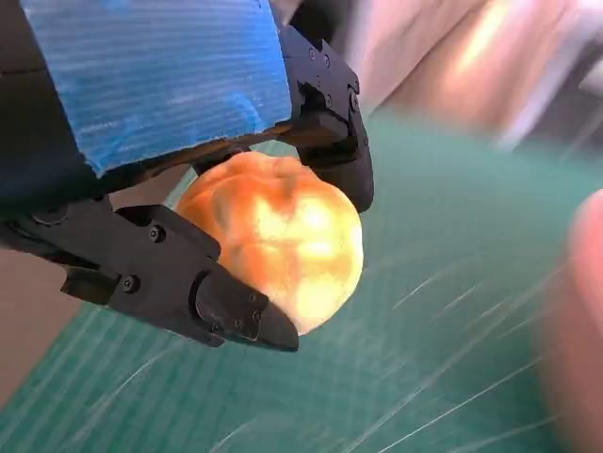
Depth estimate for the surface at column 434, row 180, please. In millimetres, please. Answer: 302 mm
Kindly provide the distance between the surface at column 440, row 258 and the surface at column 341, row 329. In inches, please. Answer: 3.6 in
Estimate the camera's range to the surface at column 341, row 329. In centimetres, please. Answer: 20.2 cm
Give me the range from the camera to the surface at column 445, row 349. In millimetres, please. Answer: 201 mm
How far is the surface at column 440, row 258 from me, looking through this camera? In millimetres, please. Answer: 246 mm
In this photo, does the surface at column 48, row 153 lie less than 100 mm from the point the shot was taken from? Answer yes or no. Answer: yes
